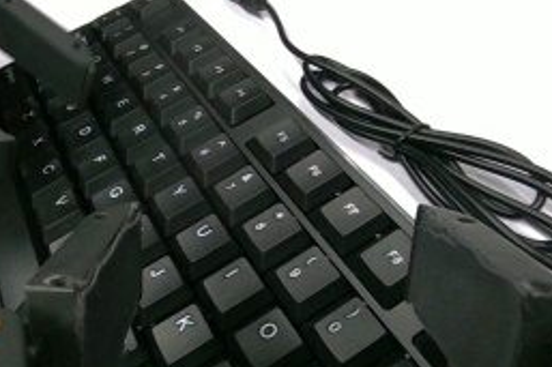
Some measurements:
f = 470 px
> camera to the keys distance pls
1. 0.079 m
2. 0.439 m
3. 0.140 m
4. 0.248 m
3.
> Determine the physical width of one of the keys. Report lengths in m.
0.017 m
